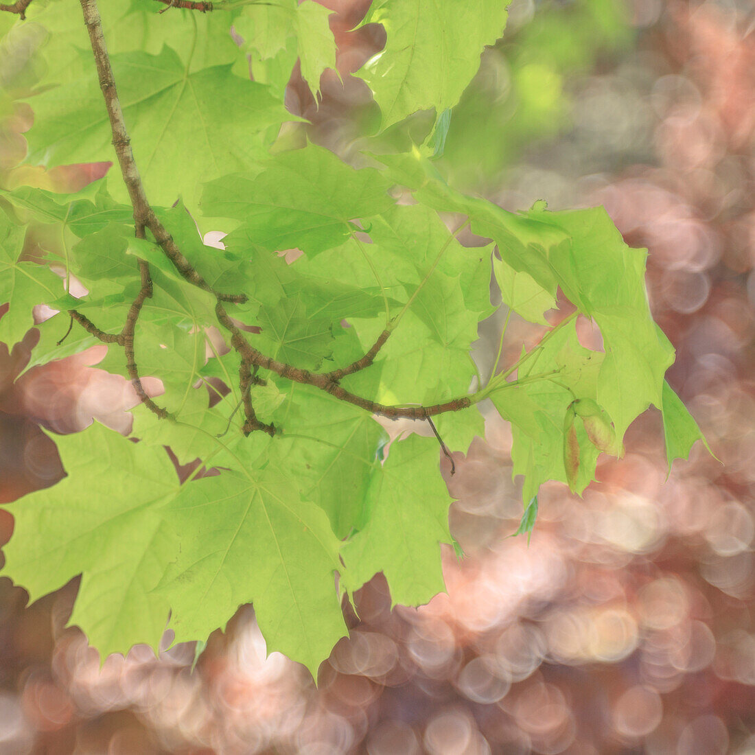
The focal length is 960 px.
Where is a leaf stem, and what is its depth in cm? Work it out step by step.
Position in the image: (521, 362)
Opposite edges: (474, 401), (578, 311)
Size in the image = √((578 − 474)² + (401 − 311)²) = 138 px
True size ≈ 6.2 cm
Depth = focal length × true size / size in the image = 960 × 6.2 / 138 = 43.1 cm
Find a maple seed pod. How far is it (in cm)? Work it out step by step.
Position in the image: (571, 449)
Opposite edges: (569, 405), (572, 492)
Size in the image = √((572 − 569)² + (492 − 405)²) = 87 px
True size ≈ 3.8 cm
Depth = focal length × true size / size in the image = 960 × 3.8 / 87 = 41.9 cm
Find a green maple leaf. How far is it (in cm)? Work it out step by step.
Position in the image: (158, 123)
Opposite edges: (36, 121), (292, 119)
Size in the image = √((292 − 36)² + (121 − 119)²) = 256 px
True size ≈ 13.3 cm
Depth = focal length × true size / size in the image = 960 × 13.3 / 256 = 49.9 cm
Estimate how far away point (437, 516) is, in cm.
45.9
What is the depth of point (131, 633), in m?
0.490
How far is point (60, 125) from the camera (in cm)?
48.2
